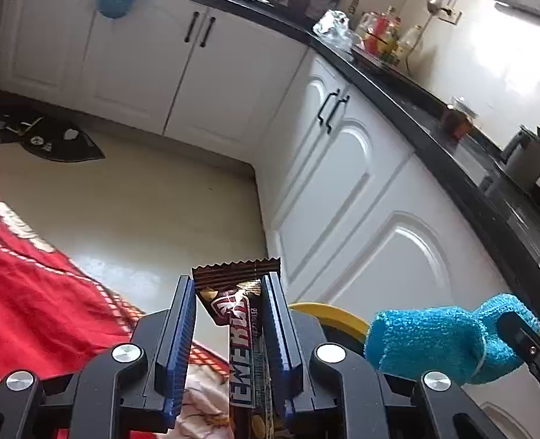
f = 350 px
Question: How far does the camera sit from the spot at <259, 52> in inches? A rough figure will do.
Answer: Roughly 49 inches.

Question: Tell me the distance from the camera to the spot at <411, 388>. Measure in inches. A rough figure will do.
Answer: Its depth is about 3 inches.

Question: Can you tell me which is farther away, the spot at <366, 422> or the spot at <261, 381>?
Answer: The spot at <261, 381> is further away.

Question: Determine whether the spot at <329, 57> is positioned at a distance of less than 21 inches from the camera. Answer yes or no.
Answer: no

